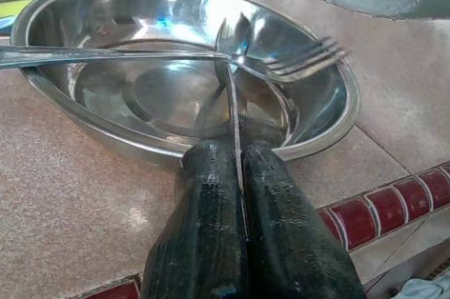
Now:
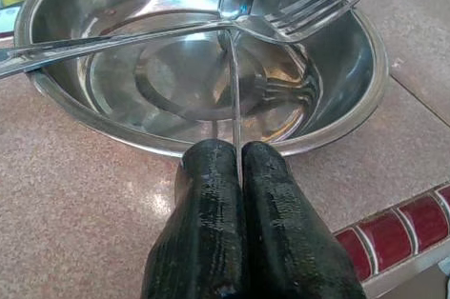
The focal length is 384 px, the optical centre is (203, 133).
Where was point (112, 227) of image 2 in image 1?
[53, 212]
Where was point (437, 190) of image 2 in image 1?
[365, 195]
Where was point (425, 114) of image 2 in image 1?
[357, 133]
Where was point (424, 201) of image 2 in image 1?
[354, 204]
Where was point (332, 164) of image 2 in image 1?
hidden
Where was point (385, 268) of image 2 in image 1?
hidden
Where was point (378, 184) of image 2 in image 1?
[314, 188]
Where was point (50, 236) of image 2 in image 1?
out of view
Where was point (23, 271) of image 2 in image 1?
out of view
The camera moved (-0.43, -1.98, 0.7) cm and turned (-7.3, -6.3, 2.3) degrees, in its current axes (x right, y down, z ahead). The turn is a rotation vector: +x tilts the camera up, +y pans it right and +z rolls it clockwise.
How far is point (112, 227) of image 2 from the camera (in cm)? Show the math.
Same point in image 1: (53, 212)
Lens distortion: small
Without the rotation = (53, 212) rotated by (7.3, 6.3, -2.3) degrees = (104, 165)
Disparity in y = 165 − 227 = -62 px
Pixels from centre = 165 − 133 = 32 px
Depth = (focal length × move down − pixels from centre × move ahead) / disparity = (384 × (-1.98) − 32 × 0.7) / (-62) = (-760.32 − 22.4) / (-62) = -782.72 / (-62) = 12.6 cm
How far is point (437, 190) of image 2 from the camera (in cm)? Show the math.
Same point in image 1: (365, 195)
Lens distortion: small
Without the rotation = (365, 195) rotated by (7.3, 6.3, -2.3) degrees = (417, 140)
Disparity in y = 140 − 190 = -50 px
Pixels from centre = 140 − 133 = 7 px
Depth = (focal length × move down − pixels from centre × move ahead) / disparity = (384 × (-1.98) − 7 × 0.7) / (-50) = (-760.32 − 4.9) / (-50) = -765.22 / (-50) = 15.3 cm
